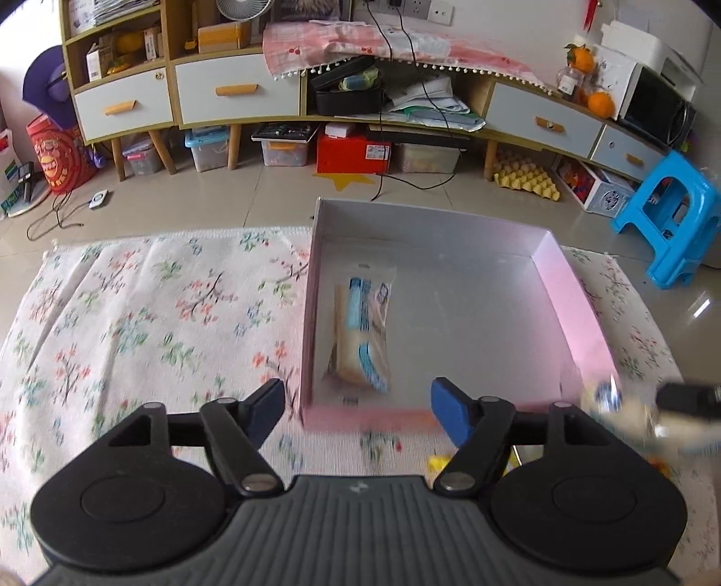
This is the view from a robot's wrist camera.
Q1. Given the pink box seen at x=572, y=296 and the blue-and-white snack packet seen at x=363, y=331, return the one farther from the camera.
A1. pink box

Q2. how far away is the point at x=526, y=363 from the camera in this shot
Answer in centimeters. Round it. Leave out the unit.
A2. 26

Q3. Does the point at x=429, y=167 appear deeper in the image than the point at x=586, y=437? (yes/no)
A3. yes

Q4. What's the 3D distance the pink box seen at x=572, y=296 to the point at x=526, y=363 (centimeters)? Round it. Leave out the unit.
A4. 9

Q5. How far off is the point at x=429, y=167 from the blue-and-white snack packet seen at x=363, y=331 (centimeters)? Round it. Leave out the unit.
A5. 94

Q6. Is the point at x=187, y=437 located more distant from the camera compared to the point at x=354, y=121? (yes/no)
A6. no

